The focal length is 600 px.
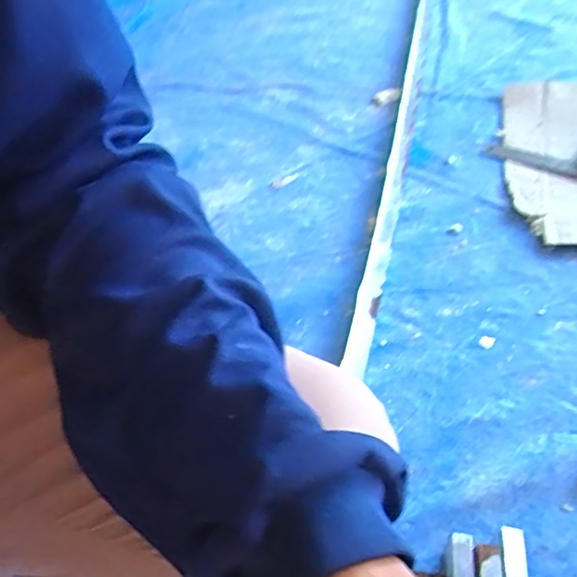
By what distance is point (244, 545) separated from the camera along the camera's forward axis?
190 mm

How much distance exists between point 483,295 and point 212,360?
0.663 m

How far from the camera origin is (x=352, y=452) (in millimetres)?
198

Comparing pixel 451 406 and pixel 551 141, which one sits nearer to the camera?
pixel 451 406

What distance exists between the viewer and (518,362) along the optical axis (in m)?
0.731

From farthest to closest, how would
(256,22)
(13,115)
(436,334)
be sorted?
(256,22)
(436,334)
(13,115)

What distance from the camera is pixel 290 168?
3.508ft

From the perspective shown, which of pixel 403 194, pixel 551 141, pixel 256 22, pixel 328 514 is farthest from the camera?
pixel 256 22

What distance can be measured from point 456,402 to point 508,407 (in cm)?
5.9

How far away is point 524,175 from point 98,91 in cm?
88.0

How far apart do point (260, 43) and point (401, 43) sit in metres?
0.330

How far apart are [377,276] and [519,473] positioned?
0.346 meters

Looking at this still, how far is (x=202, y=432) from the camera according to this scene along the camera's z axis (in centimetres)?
23.0

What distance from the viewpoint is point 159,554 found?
266 mm

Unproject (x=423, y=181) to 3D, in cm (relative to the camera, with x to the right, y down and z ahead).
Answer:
(22.6, -17.8, 100.2)

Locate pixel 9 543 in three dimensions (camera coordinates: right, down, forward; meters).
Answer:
(-0.143, 0.131, 0.301)

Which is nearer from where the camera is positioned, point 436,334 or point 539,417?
point 539,417

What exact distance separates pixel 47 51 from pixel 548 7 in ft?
5.100

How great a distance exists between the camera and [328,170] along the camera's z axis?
1.063m

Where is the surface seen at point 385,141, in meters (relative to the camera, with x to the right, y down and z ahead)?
(0.176, -0.264, 1.093)

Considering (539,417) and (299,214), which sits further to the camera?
(299,214)

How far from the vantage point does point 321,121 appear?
1.163 meters

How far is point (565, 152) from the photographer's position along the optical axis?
1.036 metres
